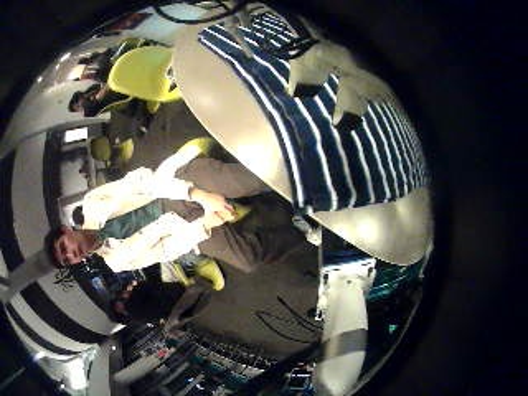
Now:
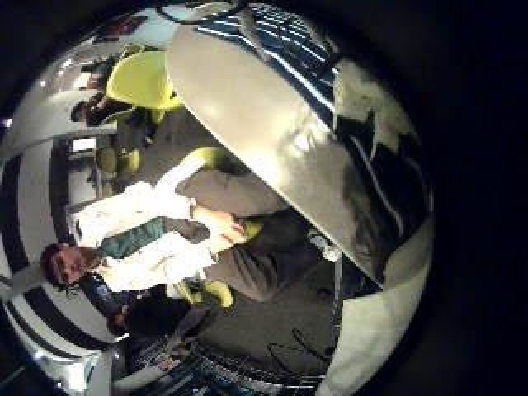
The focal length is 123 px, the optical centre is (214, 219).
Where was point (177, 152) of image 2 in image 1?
[173, 141]
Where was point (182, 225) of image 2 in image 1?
[179, 205]
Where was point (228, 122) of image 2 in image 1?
[221, 125]
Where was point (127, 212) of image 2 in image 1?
[129, 194]
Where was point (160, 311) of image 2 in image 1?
[157, 293]
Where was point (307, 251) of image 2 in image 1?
[292, 233]
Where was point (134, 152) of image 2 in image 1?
[128, 141]
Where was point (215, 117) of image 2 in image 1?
[212, 121]
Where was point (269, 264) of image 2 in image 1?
[256, 240]
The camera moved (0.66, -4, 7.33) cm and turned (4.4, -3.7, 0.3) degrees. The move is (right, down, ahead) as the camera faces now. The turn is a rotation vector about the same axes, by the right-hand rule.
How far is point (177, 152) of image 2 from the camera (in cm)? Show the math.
Same point in image 1: (173, 141)
Lens distortion: too large to triangulate
Depth ≈ 125.0 cm
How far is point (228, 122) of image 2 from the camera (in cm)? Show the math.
Same point in image 1: (221, 125)
Lens distortion: too large to triangulate
Depth ≈ 9.9 cm
